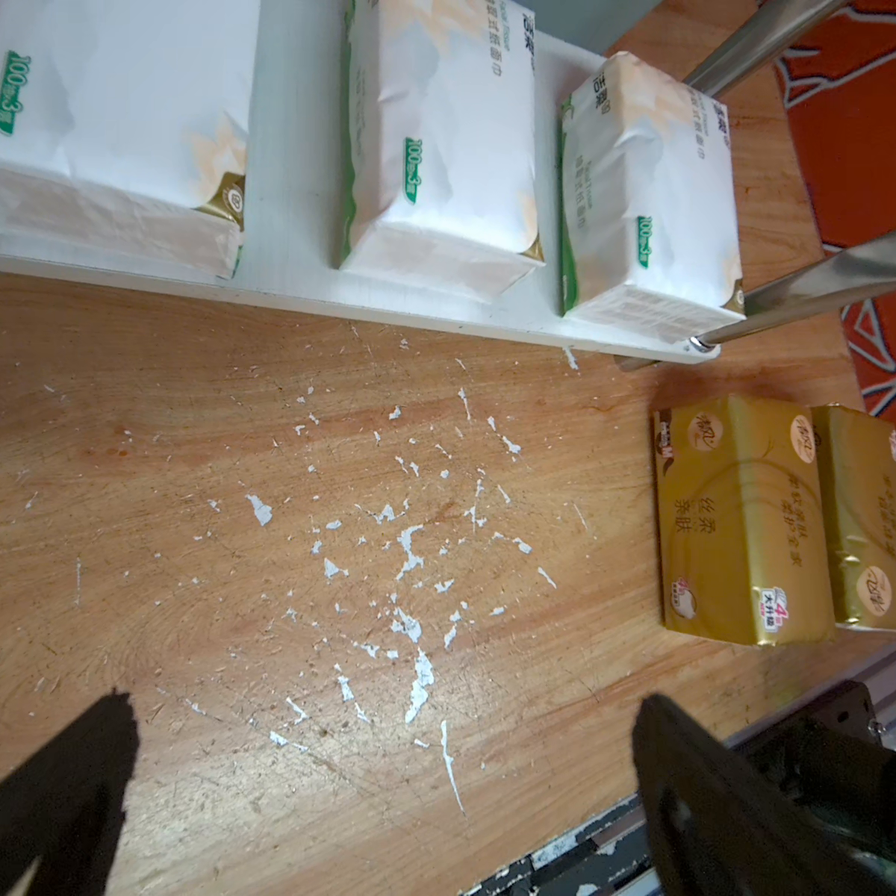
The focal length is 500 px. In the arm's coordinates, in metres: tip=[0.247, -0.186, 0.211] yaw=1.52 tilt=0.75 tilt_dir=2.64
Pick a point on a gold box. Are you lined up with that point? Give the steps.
Gold box: pixel (739, 505)
Spot straight below the gripper: (239, 603)
Error right in the picture ≈ 0.313 m
Error up in the picture ≈ 0.050 m
Picture right, in the arm's axes = (cos(yaw), sin(yaw)) = (cos(1.52), sin(1.52)) = (0.051, 0.999)
Picture up, in the arm's axes = (-sin(yaw), cos(yaw)) = (-0.999, 0.051)
Move = error right × picture right + error up × picture up = 0.313 × (0.051, 0.999) + 0.050 × (-0.999, 0.051) = (-0.034, 0.315) m
Goal = tip + move = (0.247, -0.186) + (-0.034, 0.315) = (0.213, 0.129) m
Distance to move = √((-0.034)² + 0.315²) = 0.317 m
Lined up (within 0.02 m)? 0.317 ≥ 0.02, so no
